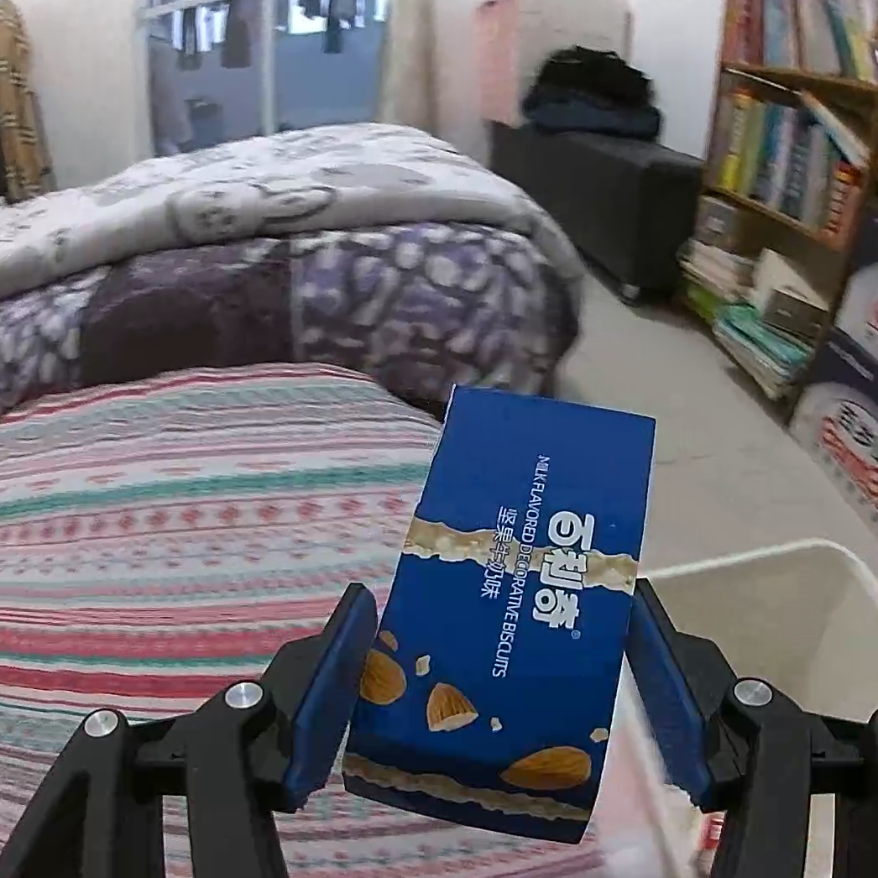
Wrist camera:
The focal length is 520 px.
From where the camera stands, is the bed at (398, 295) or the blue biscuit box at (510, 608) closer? blue biscuit box
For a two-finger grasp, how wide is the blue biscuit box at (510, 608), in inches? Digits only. 2.0
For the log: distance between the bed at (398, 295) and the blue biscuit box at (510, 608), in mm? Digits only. 450
